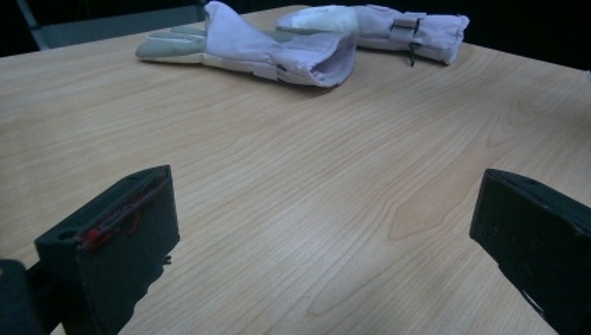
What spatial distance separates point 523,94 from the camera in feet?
0.971

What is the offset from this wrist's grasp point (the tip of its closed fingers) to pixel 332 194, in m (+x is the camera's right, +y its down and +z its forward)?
(0.013, 0.009, 0.071)

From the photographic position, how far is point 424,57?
1.233ft

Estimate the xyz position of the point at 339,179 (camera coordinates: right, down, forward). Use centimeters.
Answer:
(2.8, 0.7, 19.6)

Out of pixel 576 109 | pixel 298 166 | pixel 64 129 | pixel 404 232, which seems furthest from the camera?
pixel 576 109

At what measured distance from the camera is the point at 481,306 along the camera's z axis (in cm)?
13.1

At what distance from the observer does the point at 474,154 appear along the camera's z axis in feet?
0.717

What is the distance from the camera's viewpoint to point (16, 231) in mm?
160

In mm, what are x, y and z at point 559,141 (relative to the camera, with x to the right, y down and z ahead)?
(204, -20, 232)

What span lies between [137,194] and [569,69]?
0.465 meters

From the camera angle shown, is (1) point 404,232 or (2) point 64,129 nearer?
(1) point 404,232

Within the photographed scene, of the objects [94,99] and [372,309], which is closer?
[372,309]

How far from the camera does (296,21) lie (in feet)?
1.333

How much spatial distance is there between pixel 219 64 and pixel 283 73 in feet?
0.261

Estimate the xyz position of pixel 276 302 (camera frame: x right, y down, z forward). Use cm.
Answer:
(-0.8, 5.8, 13.1)

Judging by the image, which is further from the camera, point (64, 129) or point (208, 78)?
point (208, 78)

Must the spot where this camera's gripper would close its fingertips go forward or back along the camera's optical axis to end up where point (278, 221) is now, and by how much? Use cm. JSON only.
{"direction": "forward", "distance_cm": 5.4}

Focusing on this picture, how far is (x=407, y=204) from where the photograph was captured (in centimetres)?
17.9

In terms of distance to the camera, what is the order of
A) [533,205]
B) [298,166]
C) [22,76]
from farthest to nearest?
[22,76], [298,166], [533,205]

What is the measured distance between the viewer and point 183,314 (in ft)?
0.414

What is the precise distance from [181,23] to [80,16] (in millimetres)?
455

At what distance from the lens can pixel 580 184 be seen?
0.193 meters

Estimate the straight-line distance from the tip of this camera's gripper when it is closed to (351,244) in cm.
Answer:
5.7

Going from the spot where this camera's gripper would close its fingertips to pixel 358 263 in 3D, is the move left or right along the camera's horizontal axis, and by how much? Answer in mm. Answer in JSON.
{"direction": "right", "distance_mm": 21}

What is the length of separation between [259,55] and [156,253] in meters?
0.254

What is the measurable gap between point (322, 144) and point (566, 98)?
253 millimetres

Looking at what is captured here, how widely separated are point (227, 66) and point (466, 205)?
25.7 cm
